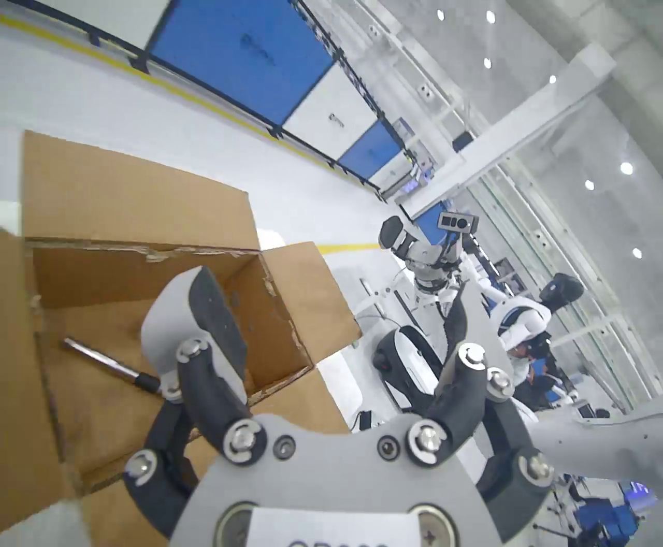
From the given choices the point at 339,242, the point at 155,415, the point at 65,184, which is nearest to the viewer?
the point at 65,184

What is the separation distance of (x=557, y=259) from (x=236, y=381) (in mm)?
6950

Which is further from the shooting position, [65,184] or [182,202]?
[182,202]

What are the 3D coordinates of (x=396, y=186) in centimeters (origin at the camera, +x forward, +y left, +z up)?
(528.9, -130.4, 186.5)

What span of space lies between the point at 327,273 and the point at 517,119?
5081 mm

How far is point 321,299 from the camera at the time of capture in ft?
1.574

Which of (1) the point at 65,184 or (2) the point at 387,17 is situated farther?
(2) the point at 387,17

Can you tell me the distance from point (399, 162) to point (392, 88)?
1598 millimetres

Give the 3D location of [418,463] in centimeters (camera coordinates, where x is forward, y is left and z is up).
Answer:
(5.5, -1.9, -4.4)

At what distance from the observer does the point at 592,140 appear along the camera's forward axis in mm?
3730

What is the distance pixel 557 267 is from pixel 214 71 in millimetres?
6795

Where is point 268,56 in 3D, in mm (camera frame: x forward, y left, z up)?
(2088, 598, 1915)

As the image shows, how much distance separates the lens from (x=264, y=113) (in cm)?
255.4

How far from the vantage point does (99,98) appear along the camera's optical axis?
4.201ft

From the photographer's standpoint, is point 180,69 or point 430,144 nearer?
point 180,69

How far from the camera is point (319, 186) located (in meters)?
3.173

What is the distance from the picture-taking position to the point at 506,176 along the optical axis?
517.2 centimetres

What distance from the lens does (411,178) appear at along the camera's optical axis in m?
5.188

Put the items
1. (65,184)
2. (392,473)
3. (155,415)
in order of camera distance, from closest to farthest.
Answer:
(392,473) < (65,184) < (155,415)

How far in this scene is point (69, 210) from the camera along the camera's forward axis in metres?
0.243

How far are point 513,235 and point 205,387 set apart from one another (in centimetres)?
686.4

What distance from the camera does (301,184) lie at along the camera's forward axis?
279.1cm

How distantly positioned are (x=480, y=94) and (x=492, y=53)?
2.217 feet
